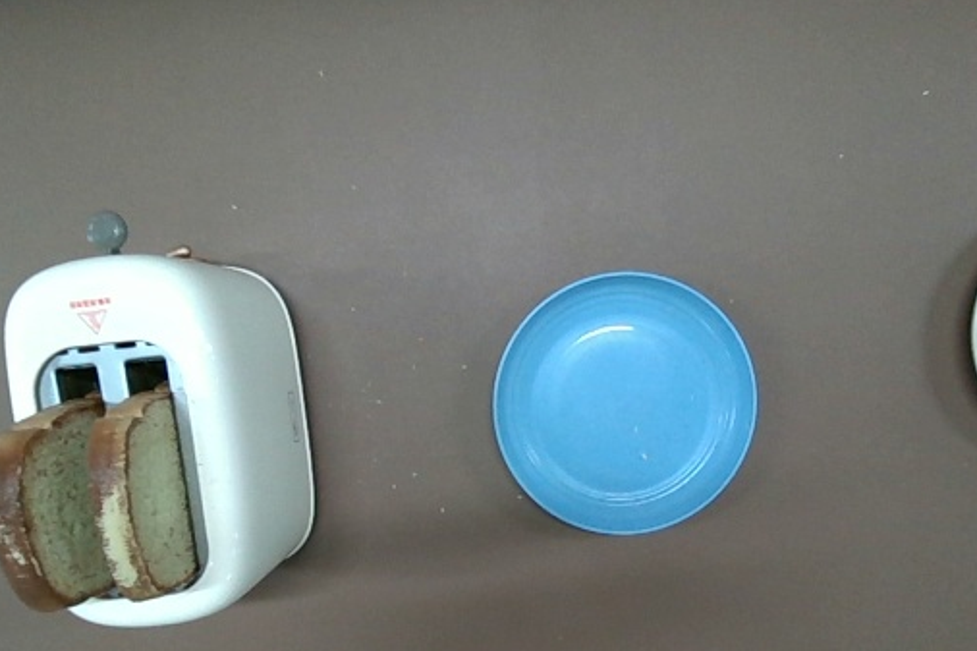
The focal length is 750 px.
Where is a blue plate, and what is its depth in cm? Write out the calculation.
Pixel: (624, 395)
Endpoints: (625, 273), (625, 534)
Apparent size = 534 - 273 = 261 px
Real size ≈ 19.8 cm
Depth = focal length · real size / apparent size = 750 · 19.8 / 261 = 56.9 cm
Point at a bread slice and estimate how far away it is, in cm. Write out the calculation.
Pixel: (35, 476)
Endpoints: (41, 411), (52, 610)
Apparent size = √((52 - 41)² + (610 - 411)²) = 199 px
Real size ≈ 10.5 cm
Depth = focal length · real size / apparent size = 750 · 10.5 / 199 = 39.6 cm
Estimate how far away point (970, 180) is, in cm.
56.0
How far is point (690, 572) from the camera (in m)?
0.602
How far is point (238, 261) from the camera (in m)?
0.581
